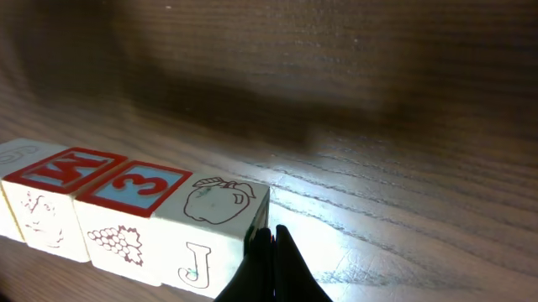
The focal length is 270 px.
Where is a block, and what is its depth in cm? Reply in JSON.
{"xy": [42, 185], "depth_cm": 10.3}
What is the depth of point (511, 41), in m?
0.103
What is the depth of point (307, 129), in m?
0.139
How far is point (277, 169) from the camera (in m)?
0.149
